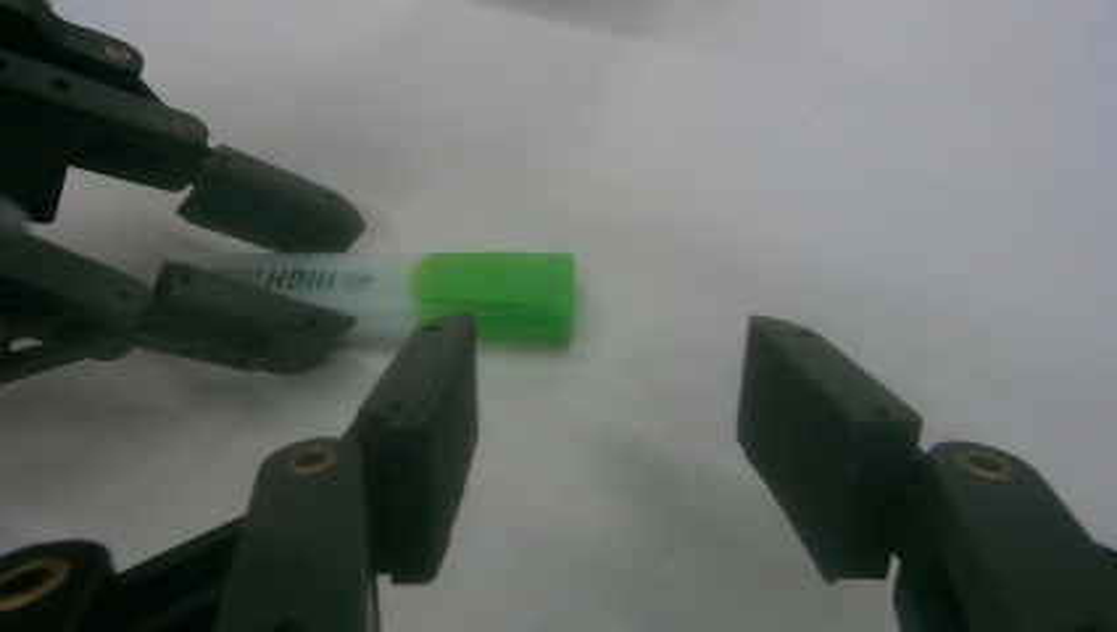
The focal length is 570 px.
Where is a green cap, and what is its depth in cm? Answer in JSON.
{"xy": [507, 285], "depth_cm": 14.9}
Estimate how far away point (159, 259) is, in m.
0.183
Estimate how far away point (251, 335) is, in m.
0.134
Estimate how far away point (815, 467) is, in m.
0.076
